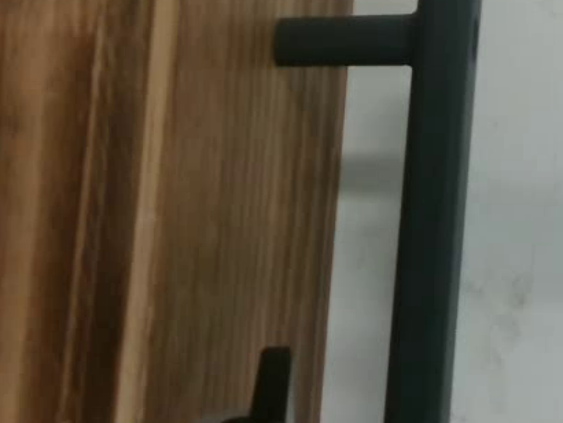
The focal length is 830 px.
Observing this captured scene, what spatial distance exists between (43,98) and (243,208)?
0.201 ft

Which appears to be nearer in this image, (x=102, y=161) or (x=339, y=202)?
(x=102, y=161)

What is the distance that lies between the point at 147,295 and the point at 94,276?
1.2cm

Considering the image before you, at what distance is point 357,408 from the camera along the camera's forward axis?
281 mm

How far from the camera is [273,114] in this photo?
233 millimetres

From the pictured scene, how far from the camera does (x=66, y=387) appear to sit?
170mm

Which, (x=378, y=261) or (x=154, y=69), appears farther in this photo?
(x=378, y=261)

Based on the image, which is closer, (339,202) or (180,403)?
(180,403)

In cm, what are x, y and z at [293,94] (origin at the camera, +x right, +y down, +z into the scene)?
(0.3, -3.5, 24.5)

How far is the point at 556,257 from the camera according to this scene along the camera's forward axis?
26.0 cm

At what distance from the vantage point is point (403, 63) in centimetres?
22.2

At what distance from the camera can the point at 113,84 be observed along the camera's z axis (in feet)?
0.579

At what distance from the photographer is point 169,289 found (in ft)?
0.606

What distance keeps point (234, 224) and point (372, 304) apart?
8.7 centimetres

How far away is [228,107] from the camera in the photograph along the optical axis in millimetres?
207

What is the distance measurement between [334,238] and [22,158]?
0.135 meters

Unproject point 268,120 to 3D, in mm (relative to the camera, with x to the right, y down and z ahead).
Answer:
(-4, -25, 230)
